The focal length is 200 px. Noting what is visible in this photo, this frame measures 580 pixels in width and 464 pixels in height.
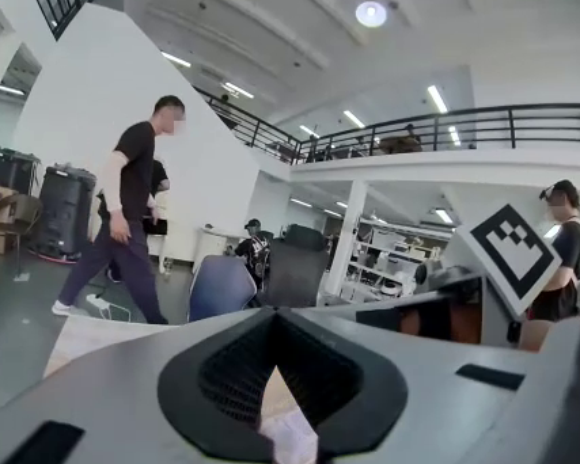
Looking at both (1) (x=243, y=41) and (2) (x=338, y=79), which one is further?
(2) (x=338, y=79)

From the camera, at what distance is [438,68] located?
138.39 inches

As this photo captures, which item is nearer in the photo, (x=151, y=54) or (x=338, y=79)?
(x=151, y=54)

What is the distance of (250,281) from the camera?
123.5 cm

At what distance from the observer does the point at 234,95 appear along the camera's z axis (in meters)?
6.36

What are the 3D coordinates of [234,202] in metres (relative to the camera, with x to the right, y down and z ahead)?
(-0.865, -0.450, 3.084)

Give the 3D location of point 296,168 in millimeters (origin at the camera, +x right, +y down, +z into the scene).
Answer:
(190, -1619, 5101)

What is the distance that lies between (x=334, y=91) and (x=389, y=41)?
6.925ft

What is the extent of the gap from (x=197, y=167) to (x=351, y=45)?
4866 mm

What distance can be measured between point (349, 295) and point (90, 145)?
4.53 m

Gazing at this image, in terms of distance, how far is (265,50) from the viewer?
4.41 meters

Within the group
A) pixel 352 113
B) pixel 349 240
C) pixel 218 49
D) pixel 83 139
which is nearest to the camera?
pixel 83 139

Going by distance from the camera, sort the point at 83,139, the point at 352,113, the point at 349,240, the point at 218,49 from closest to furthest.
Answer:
the point at 83,139
the point at 349,240
the point at 218,49
the point at 352,113

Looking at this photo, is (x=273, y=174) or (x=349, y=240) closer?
(x=349, y=240)

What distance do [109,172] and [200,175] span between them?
79.32 inches

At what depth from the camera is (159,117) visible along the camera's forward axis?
945 millimetres

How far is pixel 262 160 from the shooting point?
464.9cm

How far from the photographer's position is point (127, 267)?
97.4 centimetres

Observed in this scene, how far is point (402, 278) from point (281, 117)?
6532 mm

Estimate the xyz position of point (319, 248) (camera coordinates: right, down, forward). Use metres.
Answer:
(0.227, 0.130, 1.559)

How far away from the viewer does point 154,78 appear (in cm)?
192.4

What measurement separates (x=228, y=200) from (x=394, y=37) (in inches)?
200.81

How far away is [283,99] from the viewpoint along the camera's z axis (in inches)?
257.27
